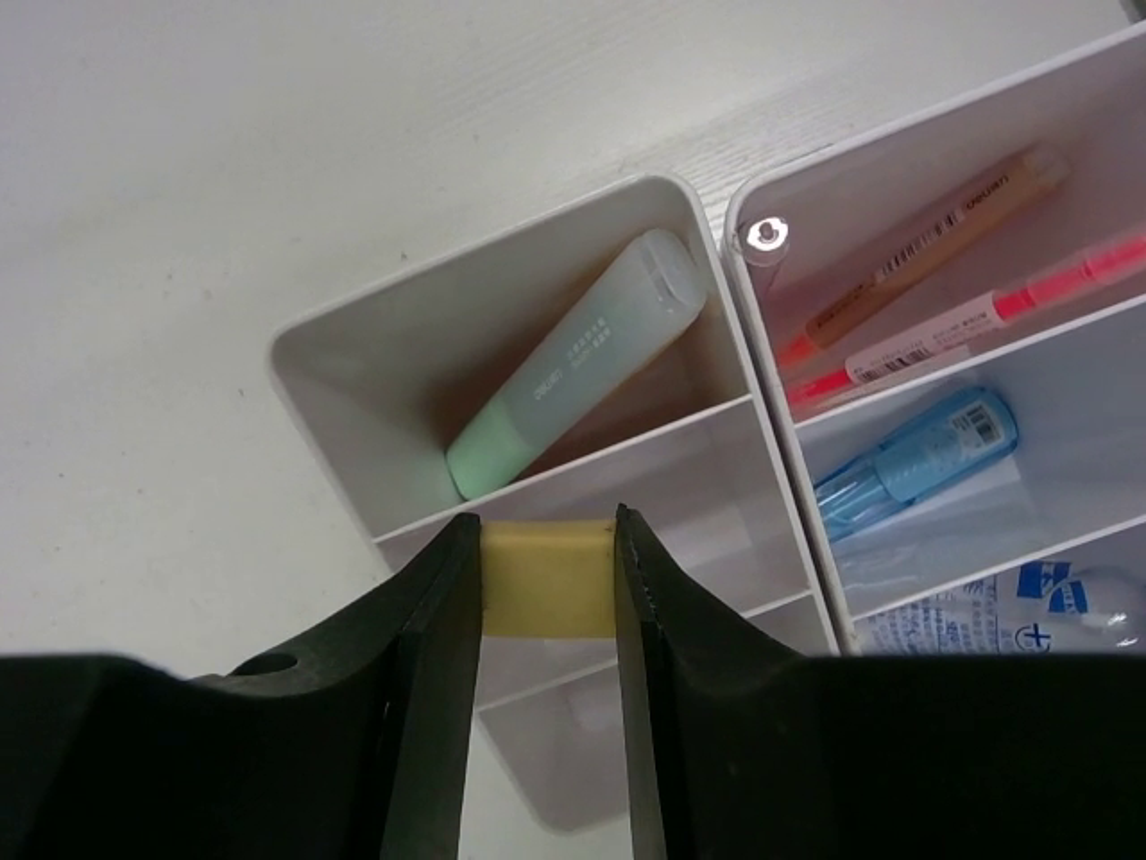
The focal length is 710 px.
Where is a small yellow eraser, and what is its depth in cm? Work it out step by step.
Location: (547, 572)
Edge pixels: (548, 524), (548, 636)
Span in pixels = 636 − 524 = 112 px
True span ≈ 2.1 cm
Distance = focal length × true span ÷ span in pixels = 710 × 2.1 ÷ 112 = 13.3 cm
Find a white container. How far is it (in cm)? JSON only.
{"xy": [1068, 366], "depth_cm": 20.1}
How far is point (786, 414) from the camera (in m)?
0.151
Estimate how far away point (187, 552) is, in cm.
28.9
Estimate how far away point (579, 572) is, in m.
0.133
